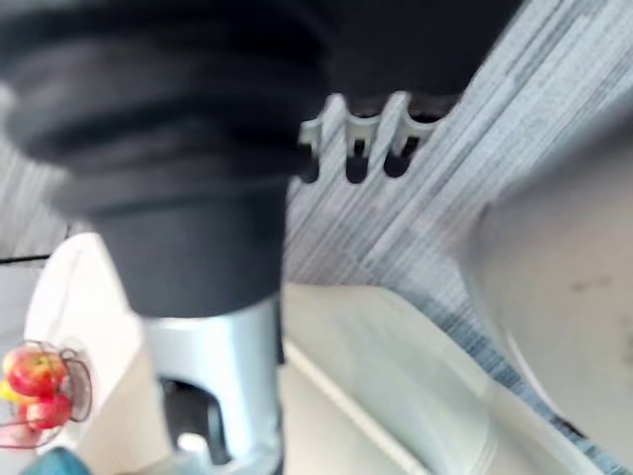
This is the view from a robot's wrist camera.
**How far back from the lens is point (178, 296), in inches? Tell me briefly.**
In this image, the depth of point (178, 296) is roughly 2.4 in.

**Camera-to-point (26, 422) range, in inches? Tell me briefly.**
The camera sees point (26, 422) at a depth of 21.5 in.

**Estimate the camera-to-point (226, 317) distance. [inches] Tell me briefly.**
From where the picture was taken, point (226, 317) is about 2.5 in away.

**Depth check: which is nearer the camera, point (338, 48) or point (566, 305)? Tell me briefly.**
Of point (338, 48) and point (566, 305), the camera is closer to point (338, 48).

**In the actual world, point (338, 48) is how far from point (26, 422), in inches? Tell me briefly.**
distance from point (338, 48) to point (26, 422) is roughly 31.8 in

